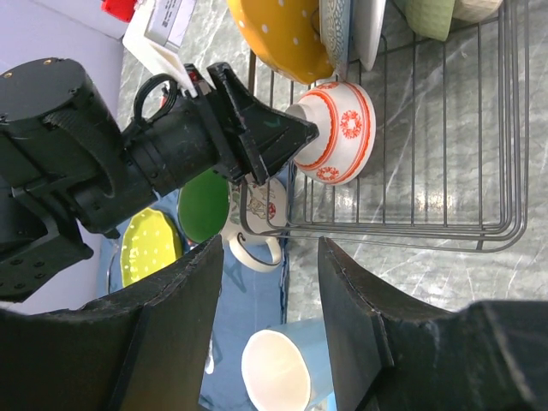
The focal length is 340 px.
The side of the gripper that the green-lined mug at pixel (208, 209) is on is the left.
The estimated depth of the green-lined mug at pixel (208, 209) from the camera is 46 centimetres.
